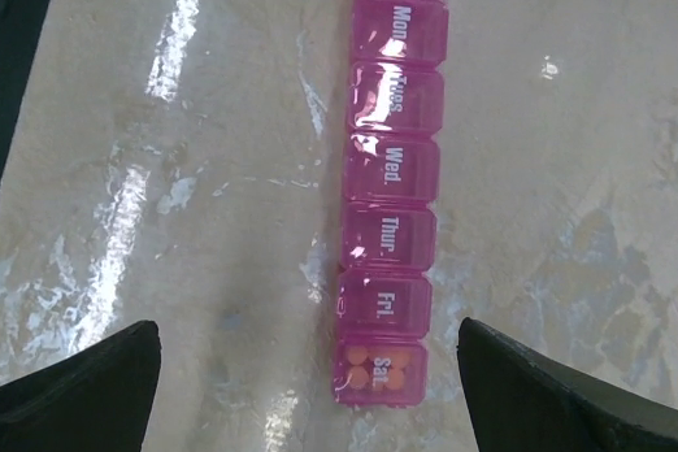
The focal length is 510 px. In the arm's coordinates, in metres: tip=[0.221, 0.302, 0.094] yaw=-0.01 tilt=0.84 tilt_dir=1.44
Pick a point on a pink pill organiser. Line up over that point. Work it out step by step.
Pink pill organiser: at (399, 9)
Going straight down, the gripper lands at: (284, 302)
Gap right in the picture ≈ 0.045 m
Gap up in the picture ≈ 0.121 m
Picture right, in the arm's axes = (cos(yaw), sin(yaw)) = (cos(-0.01), sin(-0.01)) = (1.000, -0.010)
Picture up, in the arm's axes = (-sin(yaw), cos(yaw)) = (0.010, 1.000)
Move = gap right × picture right + gap up × picture up = 0.045 × (1.000, -0.010) + 0.121 × (0.010, 1.000) = (0.046, 0.121) m
New position = tip + move = (0.221, 0.302) + (0.046, 0.121) = (0.267, 0.423) m
Distance to move = √(0.046² + 0.121²) = 0.129 m
Already lined up (within 0.02 m)? 0.129 ≥ 0.02, so no
